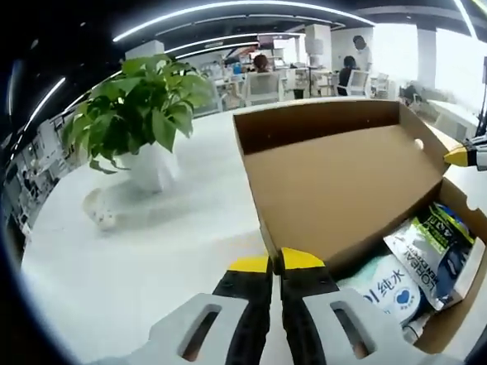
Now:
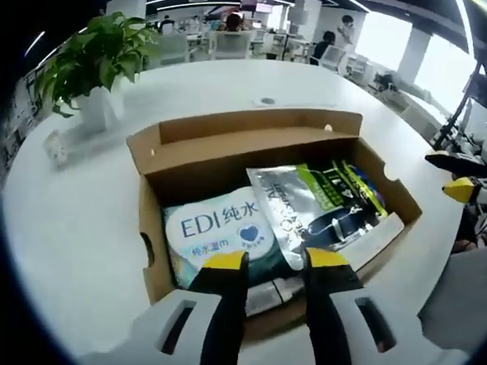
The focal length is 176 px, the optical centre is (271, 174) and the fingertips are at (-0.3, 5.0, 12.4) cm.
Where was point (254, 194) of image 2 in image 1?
[397, 261]
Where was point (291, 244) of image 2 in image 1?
[432, 292]
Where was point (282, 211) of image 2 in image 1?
[420, 268]
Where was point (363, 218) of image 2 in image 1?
[460, 250]
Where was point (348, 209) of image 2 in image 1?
[451, 247]
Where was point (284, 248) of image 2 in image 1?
[429, 298]
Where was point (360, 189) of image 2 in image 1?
[452, 225]
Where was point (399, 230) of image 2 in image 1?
[483, 251]
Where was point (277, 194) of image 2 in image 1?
[412, 254]
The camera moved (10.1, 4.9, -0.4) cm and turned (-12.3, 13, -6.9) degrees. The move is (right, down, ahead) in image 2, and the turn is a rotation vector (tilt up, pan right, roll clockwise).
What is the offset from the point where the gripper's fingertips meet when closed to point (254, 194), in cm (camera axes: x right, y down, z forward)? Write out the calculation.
Same point in image 1: (397, 261)
Lens distortion: too large to triangulate
Depth ≈ 17.3 cm
Right of the camera = (x − centre x) × depth / focal length = (254 − 271) × 17.3 / 176 = -1.7 cm
Down from the camera = (y − centre y) × depth / focal length = (194 − 174) × 17.3 / 176 = 2.0 cm
From the fingertips = (right, down, depth) − fingertips = (-1.7, 2.0, 17.3) − (-0.3, 5.0, 12.4) = (-1.4, -3.0, 4.9) cm
If I closed now, would that point be between the fingertips? no
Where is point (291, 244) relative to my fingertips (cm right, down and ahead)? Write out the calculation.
Same point in image 1: (432, 292)
Lens distortion: too large to triangulate
Depth ≈ 14.3 cm
Right of the camera ≈ 1.8 cm
Down from the camera ≈ 6.1 cm
From the fingertips = (right, down, depth) − fingertips = (1.8, 6.1, 14.3) − (-0.3, 5.0, 12.4) = (2.1, 1.1, 1.9) cm
If I closed now, would that point be between the fingertips? no
